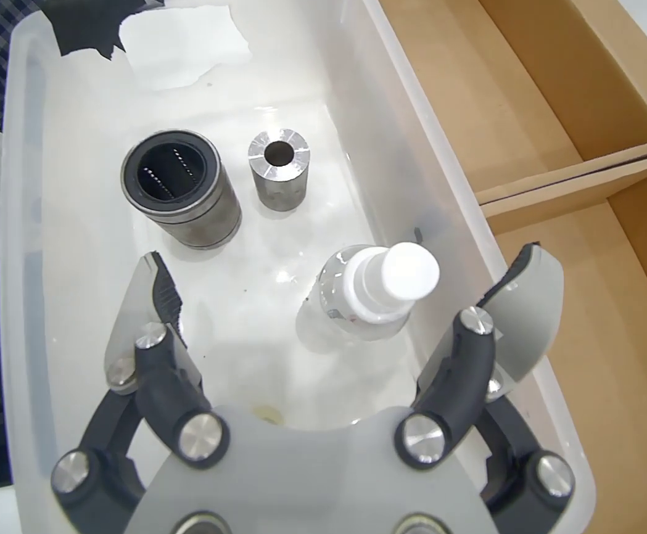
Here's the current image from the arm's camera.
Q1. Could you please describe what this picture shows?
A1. A robot gripper is held over a whitish plastic tub containing two metal cylindrical parts and a small bottle with a white cap, with cardboard boxes to the right.

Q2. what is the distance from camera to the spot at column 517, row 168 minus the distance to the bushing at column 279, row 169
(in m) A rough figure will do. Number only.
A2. 0.07

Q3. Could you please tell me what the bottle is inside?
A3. The bottle is in the whitish plastic tub.

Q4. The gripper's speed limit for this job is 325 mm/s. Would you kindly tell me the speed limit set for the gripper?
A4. The gripper's speed limit is 325 mm/s.

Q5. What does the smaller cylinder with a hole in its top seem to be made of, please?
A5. Shiny metal

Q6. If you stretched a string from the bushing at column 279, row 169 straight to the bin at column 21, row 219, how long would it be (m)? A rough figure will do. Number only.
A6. 0.12

